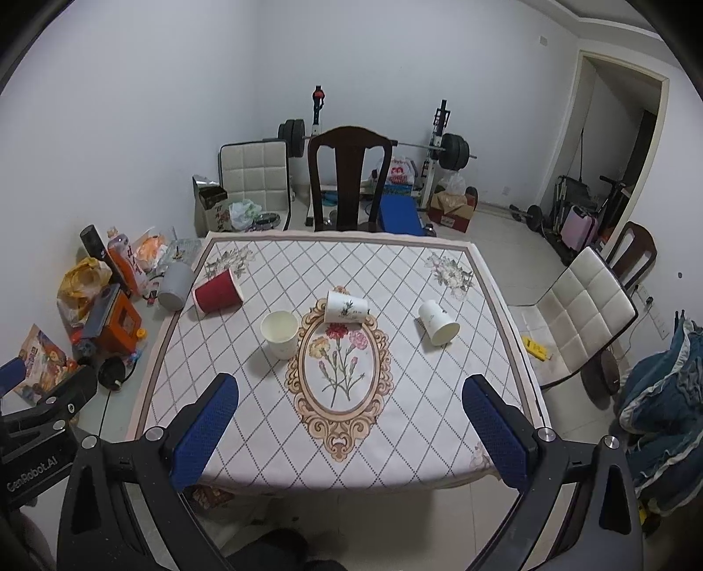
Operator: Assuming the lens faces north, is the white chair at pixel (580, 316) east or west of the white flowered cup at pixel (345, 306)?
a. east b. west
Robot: a.
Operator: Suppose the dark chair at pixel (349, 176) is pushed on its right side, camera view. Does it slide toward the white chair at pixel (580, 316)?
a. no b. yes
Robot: a.
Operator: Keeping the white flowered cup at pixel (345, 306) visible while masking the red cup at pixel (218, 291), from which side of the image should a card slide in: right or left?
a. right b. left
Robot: b.
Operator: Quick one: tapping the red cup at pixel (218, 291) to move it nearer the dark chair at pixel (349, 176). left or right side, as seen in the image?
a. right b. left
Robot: b.
